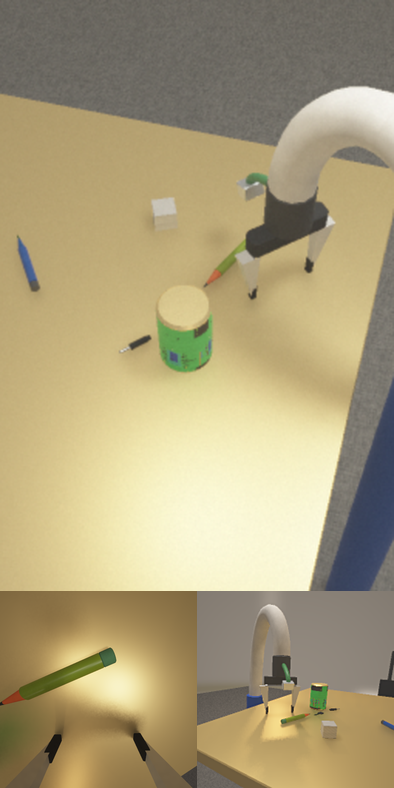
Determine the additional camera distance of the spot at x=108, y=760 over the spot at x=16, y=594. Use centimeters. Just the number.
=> 4.7
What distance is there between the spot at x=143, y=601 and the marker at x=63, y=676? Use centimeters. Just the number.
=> 10.4
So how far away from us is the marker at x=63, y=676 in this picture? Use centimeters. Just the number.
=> 9.4
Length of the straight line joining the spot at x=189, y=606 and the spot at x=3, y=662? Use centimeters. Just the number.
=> 19.3
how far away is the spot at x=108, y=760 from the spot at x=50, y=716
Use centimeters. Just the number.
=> 9.9
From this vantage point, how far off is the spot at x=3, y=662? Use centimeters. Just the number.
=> 10.4
